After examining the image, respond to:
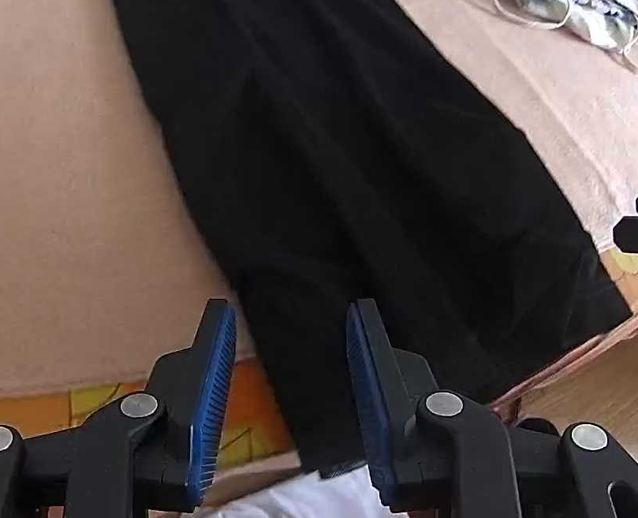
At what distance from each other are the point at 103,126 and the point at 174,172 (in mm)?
49

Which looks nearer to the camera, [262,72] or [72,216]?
[72,216]

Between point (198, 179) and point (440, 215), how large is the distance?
0.366ft

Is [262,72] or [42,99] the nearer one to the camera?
[42,99]

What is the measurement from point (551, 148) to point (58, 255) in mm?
306

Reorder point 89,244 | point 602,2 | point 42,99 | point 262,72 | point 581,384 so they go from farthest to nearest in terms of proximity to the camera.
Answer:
point 581,384 → point 602,2 → point 262,72 → point 42,99 → point 89,244

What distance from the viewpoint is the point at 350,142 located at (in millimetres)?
248

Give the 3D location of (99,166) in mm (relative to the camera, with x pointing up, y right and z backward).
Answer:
(41, -103, -208)

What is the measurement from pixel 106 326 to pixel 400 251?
0.12m

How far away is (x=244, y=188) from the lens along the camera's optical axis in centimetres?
21.4

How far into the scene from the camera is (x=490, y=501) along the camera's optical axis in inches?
2.34

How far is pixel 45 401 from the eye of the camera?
15.2cm

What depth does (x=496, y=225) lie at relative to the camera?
0.699ft

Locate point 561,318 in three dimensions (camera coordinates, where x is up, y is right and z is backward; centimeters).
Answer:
(-3.1, 11.3, -20.7)

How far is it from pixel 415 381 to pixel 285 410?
0.09 m

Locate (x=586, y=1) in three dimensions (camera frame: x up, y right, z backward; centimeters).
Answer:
(28.3, 31.9, -44.1)

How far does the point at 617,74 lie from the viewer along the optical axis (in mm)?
434

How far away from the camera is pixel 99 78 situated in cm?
23.7

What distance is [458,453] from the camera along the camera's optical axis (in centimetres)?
7.0

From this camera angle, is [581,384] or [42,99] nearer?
[42,99]

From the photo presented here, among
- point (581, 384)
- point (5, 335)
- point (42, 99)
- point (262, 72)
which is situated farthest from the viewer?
point (581, 384)

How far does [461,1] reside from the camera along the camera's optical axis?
40.3 cm

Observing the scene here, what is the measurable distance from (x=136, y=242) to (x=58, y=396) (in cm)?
7.4
